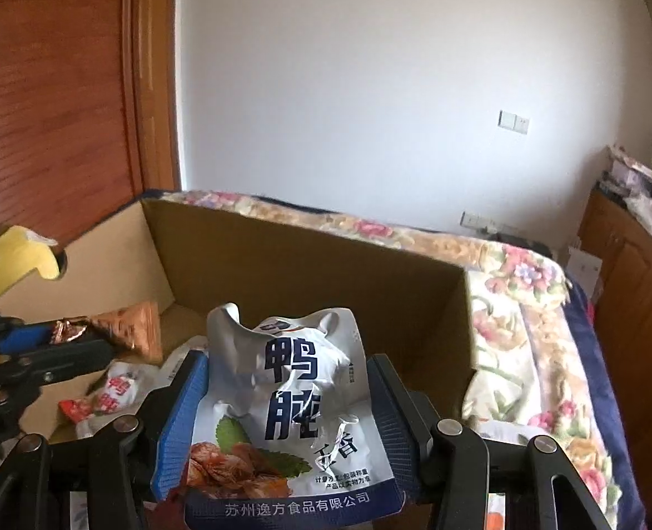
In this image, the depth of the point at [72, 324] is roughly 0.138 m.
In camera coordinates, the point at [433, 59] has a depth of 1.428 m.
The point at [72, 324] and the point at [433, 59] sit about 1.798 m from each other.
